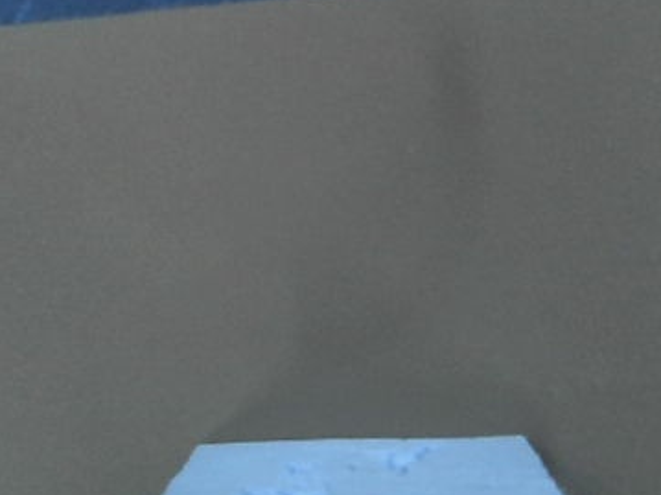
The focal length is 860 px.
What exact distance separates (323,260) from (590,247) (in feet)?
0.164

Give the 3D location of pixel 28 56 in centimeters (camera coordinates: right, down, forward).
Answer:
(-5.9, -3.7, 16.3)

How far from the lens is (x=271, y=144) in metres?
0.162

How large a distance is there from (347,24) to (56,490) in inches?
4.18

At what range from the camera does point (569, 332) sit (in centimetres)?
16.3

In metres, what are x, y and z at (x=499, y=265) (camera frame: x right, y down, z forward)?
(0.032, 0.003, 0.162)

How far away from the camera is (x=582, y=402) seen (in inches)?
6.43

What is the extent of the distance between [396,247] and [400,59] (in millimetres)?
36

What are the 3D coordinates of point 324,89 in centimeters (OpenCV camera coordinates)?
(-0.1, -3.0, 16.1)

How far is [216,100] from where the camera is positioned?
0.162m

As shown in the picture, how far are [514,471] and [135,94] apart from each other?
97 millimetres

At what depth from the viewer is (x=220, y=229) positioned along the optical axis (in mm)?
164

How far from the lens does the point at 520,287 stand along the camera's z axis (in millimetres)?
162

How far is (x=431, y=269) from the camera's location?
0.534 ft

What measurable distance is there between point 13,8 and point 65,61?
1.5cm

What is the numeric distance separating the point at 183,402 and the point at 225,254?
0.030 meters

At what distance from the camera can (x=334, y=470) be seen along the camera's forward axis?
0.148 m

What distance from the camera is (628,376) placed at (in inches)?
6.41
